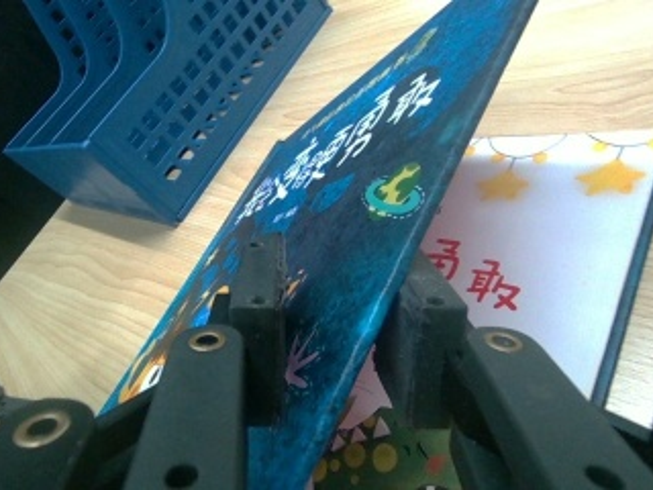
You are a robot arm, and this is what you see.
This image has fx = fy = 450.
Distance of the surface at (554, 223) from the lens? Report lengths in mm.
It's roughly 179 mm from the lens.
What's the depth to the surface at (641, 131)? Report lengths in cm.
18 cm from the camera.
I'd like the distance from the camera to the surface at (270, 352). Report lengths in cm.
Maybe 8 cm.
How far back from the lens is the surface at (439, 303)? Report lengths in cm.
8 cm, roughly.
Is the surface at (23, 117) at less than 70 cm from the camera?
no
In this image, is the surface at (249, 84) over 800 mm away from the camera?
no
